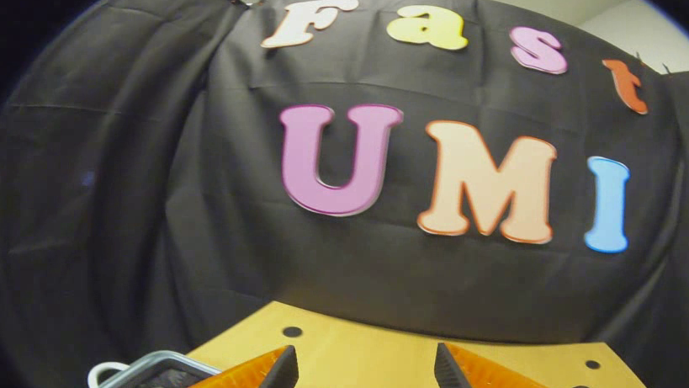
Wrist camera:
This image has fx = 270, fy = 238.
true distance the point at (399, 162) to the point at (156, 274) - 0.875 m.
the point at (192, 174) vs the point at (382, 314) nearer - The point at (382, 314).
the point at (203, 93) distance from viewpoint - 0.791 m.
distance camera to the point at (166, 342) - 0.693 m.
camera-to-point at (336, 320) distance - 0.657 m.
